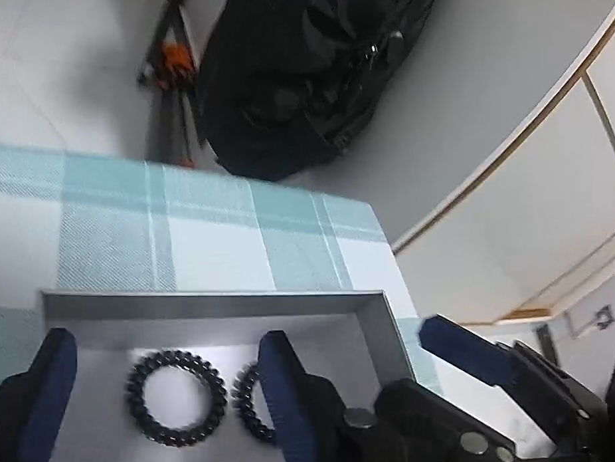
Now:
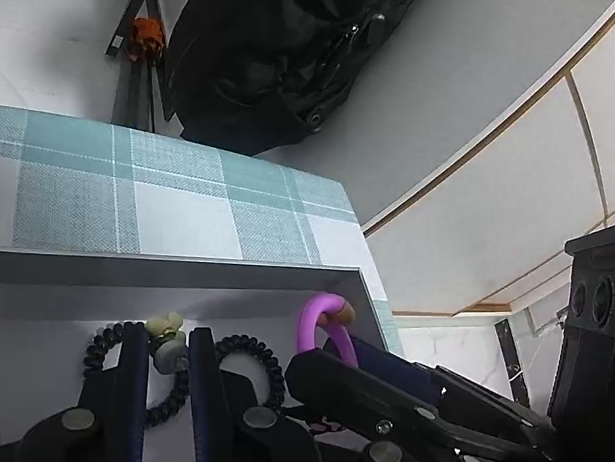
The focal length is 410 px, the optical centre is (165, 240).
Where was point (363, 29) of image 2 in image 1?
[382, 49]
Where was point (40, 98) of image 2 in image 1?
[74, 129]
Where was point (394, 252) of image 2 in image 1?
[427, 266]
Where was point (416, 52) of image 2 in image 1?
[436, 66]
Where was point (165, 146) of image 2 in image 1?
[197, 180]
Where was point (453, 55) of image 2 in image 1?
[472, 66]
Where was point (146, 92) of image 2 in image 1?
[179, 119]
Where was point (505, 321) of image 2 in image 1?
[545, 326]
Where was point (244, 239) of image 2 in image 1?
[276, 268]
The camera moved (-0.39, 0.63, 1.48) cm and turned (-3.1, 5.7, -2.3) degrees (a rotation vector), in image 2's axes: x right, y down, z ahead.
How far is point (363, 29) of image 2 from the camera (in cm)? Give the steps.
In image 1: (382, 49)
Lens distortion: too large to triangulate
Depth by eye ≈ 34.2 cm
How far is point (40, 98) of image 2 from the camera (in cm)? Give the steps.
In image 1: (74, 129)
Lens distortion: too large to triangulate
Depth by eye ≈ 85.3 cm
